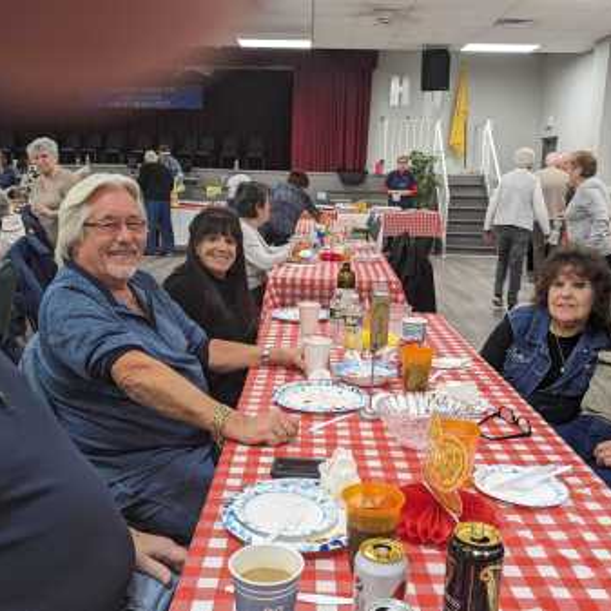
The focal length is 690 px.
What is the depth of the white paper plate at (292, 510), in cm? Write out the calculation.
Edge pixels: (229, 508), (340, 508)
True span ~ 16.7 cm
Span in the image = 340 - 229 = 111 px
Distance = focal length * true span / span in the image = 690 * 16.7 / 111 = 103.8 cm
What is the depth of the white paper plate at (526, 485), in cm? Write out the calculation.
Edge pixels: (473, 484), (567, 486)
True span ~ 15.4 cm
Span in the image = sqrt((567 - 473)**2 + (486 - 484)**2) = 94 px
Distance = focal length * true span / span in the image = 690 * 15.4 / 94 = 113.0 cm
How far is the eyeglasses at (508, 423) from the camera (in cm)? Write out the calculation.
Edge pixels: (479, 429), (529, 423)
True span ~ 10.7 cm
Span in the image = sqrt((529 - 479)**2 + (429 - 423)**2) = 50 px
Distance = focal length * true span / span in the image = 690 * 10.7 / 50 = 147.7 cm
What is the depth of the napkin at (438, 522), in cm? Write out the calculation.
Edge pixels: (402, 511), (500, 525)
True span ~ 14.3 cm
Span in the image = sqrt((500 - 402)**2 + (525 - 511)**2) = 99 px
Distance = focal length * true span / span in the image = 690 * 14.3 / 99 = 99.7 cm
